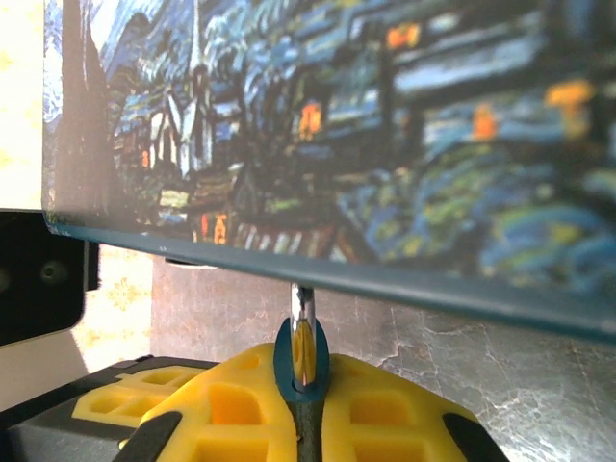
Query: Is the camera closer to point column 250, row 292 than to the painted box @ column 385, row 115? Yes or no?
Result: No
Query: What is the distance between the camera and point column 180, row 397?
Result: About 6.8 centimetres
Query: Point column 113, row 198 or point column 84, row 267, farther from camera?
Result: Point column 84, row 267
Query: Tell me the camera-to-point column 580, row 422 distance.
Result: About 8.7 centimetres
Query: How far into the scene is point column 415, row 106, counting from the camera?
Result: About 4.2 centimetres
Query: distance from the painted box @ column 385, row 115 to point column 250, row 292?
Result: About 22.6 centimetres
